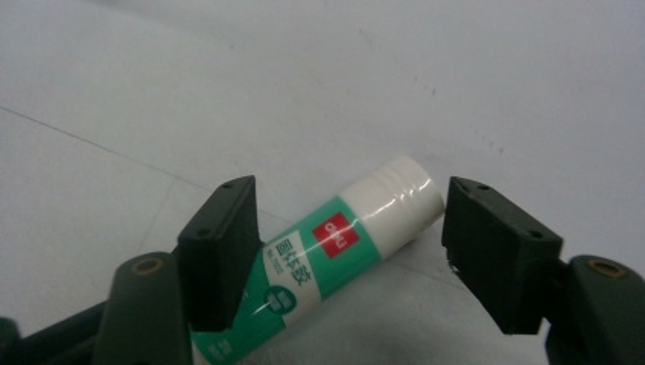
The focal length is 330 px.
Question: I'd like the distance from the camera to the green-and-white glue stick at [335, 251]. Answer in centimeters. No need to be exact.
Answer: 10

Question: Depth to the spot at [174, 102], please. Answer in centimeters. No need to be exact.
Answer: 14

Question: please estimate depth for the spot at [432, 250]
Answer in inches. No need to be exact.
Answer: 5

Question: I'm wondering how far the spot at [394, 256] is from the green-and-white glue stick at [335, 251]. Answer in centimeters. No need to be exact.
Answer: 3

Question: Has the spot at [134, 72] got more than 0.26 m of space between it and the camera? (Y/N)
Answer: N.

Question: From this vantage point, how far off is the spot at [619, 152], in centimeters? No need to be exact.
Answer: 13

